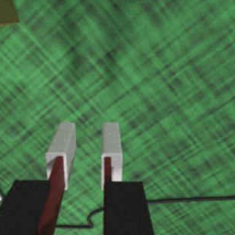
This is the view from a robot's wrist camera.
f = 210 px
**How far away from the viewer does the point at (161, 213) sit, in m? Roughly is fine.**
0.23

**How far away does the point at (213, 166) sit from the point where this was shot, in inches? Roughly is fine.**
8

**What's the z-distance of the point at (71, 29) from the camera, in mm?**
149

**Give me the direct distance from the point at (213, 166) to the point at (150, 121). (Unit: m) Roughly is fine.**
0.07

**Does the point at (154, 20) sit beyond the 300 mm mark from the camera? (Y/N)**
N

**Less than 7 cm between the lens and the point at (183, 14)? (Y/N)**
N

